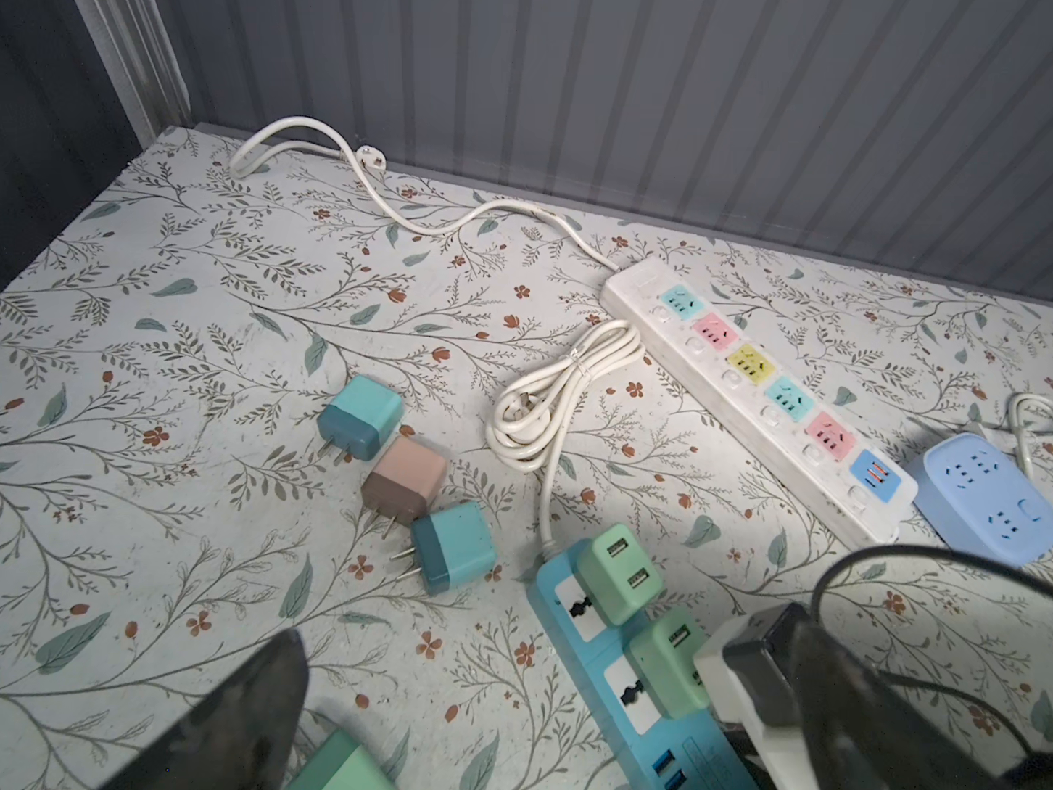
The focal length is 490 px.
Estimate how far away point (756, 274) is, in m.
0.567
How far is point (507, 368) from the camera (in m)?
0.421
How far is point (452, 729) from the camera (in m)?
0.271
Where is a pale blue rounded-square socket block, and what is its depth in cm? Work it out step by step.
Pixel: (361, 415)
Endpoints: (334, 398), (390, 436)
Apparent size = sqrt((390 - 334)**2 + (436 - 398)**2) = 68 px
Physical size ~ 4.6 cm
Depth = focal length * physical size / apparent size = 490 * 4.6 / 68 = 33.1 cm
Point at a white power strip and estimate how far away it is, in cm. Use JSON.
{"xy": [835, 469], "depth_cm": 38.8}
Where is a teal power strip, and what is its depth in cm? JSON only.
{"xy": [685, 771], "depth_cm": 25.5}
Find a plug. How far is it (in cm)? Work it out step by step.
Pixel: (622, 581)
Endpoints: (588, 594), (647, 555)
Apparent size = sqrt((647 - 588)**2 + (594 - 555)**2) = 71 px
Physical size ~ 4.0 cm
Depth = focal length * physical size / apparent size = 490 * 4.0 / 71 = 27.6 cm
